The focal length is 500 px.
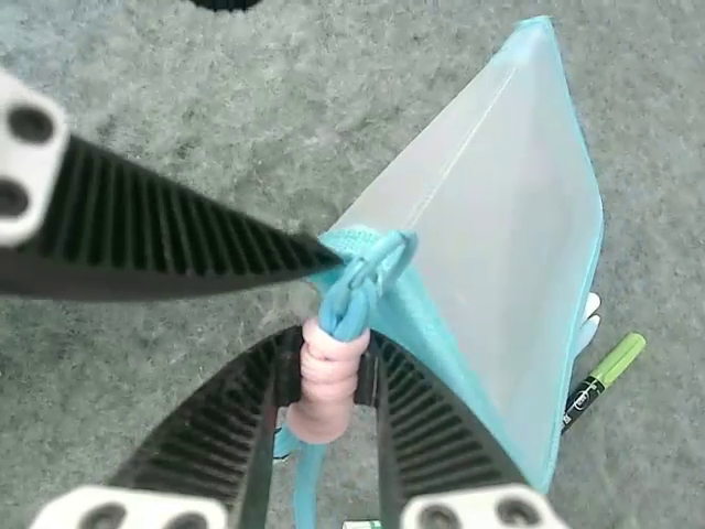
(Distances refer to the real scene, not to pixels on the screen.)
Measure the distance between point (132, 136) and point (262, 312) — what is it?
0.118m

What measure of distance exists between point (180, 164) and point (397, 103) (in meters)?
0.133

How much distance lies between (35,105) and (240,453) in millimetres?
65

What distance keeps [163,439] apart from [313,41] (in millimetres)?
269

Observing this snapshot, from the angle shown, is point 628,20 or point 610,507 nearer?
point 610,507

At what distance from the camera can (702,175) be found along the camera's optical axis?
0.338 meters

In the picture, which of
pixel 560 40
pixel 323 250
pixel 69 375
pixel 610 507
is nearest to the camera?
pixel 323 250

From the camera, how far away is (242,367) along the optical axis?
0.113 metres

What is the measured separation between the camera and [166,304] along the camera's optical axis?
0.851 ft

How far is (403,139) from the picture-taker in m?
0.302

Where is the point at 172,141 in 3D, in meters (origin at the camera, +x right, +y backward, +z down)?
(-0.095, -0.274, -0.064)

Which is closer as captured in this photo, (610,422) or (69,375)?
(69,375)

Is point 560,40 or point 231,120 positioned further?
point 560,40

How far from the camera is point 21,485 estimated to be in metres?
0.233

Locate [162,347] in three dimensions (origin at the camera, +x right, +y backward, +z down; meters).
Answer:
(-0.094, -0.255, 0.045)

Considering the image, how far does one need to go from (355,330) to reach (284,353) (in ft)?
0.060

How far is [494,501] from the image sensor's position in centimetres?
7.5

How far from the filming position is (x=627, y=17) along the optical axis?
0.348 meters

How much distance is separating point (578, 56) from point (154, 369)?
1.074ft

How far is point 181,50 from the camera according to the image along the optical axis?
0.933ft

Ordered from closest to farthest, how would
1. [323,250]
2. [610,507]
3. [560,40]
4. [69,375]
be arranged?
[323,250]
[69,375]
[610,507]
[560,40]

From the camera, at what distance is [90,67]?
272 mm

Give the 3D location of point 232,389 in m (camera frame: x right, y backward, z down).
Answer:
(-0.024, -0.105, 0.027)
